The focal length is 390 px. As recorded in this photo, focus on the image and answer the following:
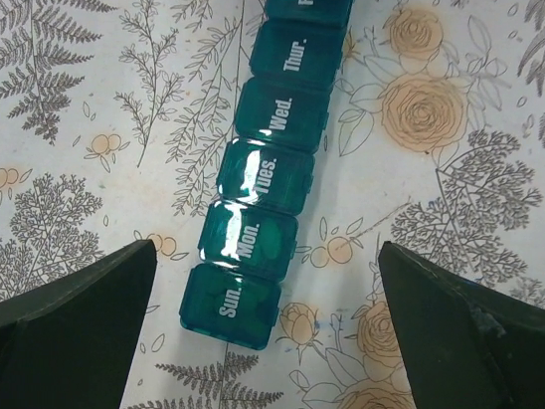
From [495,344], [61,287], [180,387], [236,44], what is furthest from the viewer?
[236,44]

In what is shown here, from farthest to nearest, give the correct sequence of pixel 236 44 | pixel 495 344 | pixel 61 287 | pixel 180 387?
pixel 236 44 > pixel 180 387 > pixel 61 287 > pixel 495 344

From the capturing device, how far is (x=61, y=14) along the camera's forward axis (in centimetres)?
21.8

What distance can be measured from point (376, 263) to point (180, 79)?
5.35 inches

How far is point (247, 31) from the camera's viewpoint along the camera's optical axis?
8.02 inches

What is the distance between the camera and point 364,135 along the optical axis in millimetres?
189

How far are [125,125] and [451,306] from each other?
177 mm

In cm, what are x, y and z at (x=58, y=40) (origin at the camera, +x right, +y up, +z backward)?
(-12.0, 9.2, -21.6)

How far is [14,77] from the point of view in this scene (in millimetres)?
216

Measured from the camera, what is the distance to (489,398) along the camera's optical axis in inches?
2.92

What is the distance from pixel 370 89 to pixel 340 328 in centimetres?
11.6

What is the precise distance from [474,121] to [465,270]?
0.070 meters

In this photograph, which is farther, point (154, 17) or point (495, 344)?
point (154, 17)

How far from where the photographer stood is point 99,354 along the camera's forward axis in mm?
103

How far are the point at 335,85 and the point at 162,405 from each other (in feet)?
0.575

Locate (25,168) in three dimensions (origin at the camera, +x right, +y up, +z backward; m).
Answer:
(-0.133, 0.019, -0.207)

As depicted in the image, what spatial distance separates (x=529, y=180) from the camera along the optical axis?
0.178 metres

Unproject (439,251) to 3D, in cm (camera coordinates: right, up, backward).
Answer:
(7.6, -2.1, -17.8)

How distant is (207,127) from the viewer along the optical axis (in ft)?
0.652

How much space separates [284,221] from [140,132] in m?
0.094

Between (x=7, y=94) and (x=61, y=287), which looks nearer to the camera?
(x=61, y=287)

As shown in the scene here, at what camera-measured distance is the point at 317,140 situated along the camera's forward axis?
0.554 feet
